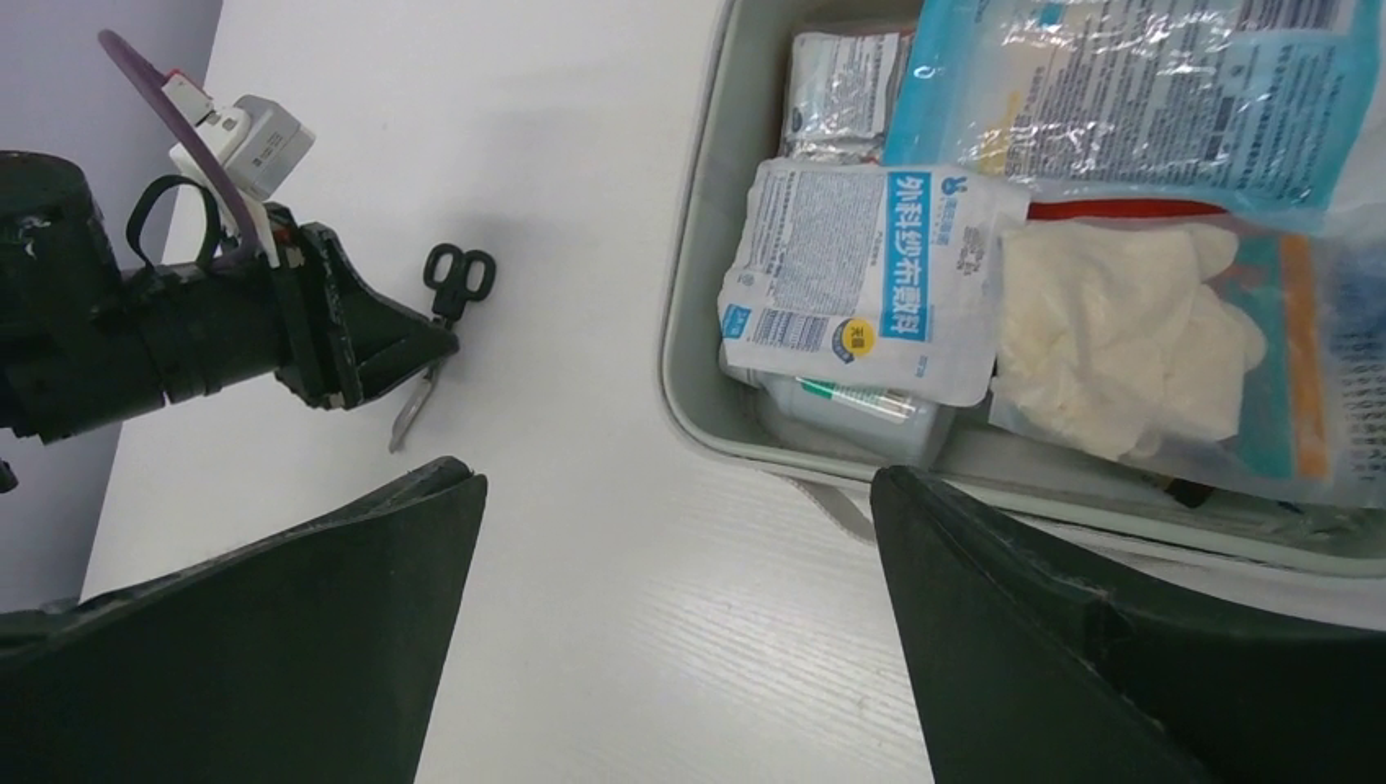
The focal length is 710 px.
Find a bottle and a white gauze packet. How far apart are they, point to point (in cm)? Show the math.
Bottle: pixel (893, 423), depth ≈ 26.7 cm
White gauze packet: pixel (858, 302), depth ≈ 27.4 cm
Offset across the image ≈ 4.8 cm
Depth offset = 27.4 - 26.7 = 0.7 cm
Distance = √(offset across the image² + depth offset²) = √(4.8² + 0.7²) = 4.9 cm
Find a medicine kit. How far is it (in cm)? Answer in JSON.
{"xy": [1267, 203], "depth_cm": 22.9}
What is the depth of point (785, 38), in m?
0.32
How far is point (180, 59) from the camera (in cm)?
69.0
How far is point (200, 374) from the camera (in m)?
0.34
